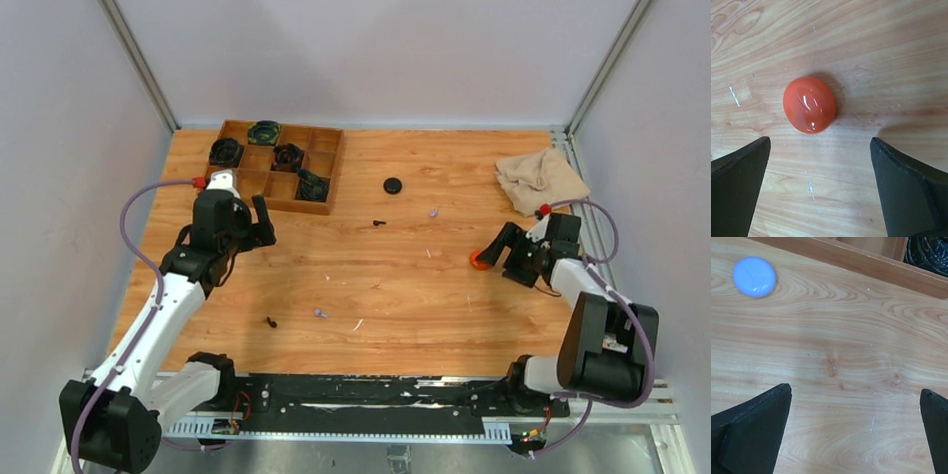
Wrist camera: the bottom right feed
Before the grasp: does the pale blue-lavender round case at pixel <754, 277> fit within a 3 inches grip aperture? Yes.
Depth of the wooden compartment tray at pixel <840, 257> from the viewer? 11.2 inches.
